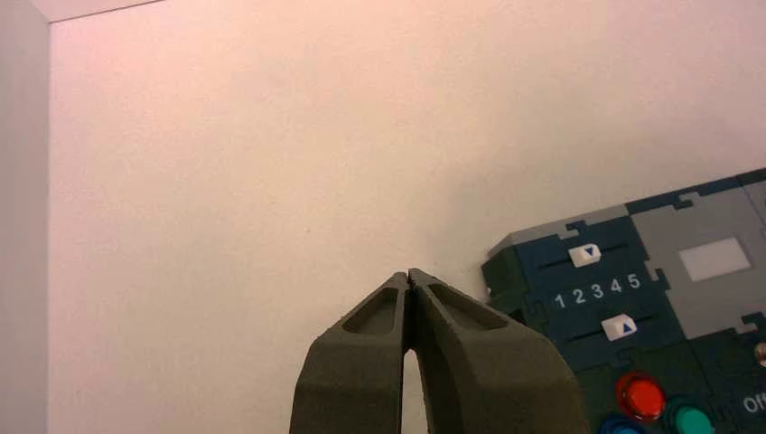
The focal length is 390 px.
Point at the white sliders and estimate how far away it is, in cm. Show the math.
Pixel: (586, 256)
Edges: (570, 259), (600, 251)
Size in the image = √((600 − 570)² + (259 − 251)²) = 31 px
Physical size ≈ 2.2 cm
Distance = focal length × physical size / size in the image = 390 × 2.2 / 31 = 27.7 cm
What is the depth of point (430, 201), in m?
0.409
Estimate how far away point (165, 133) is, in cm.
44.1
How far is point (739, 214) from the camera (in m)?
0.311
